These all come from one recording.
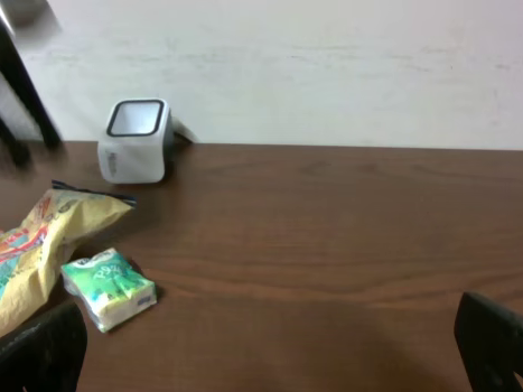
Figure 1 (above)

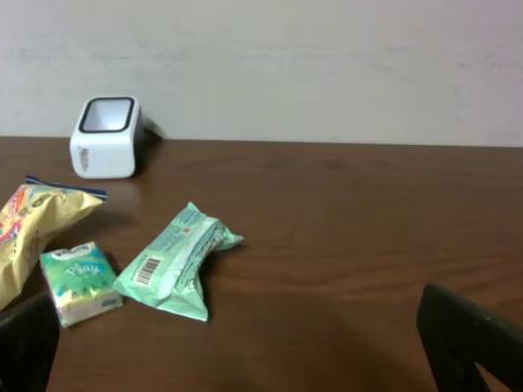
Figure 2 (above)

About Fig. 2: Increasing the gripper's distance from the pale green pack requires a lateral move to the right.
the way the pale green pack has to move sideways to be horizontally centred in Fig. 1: right.
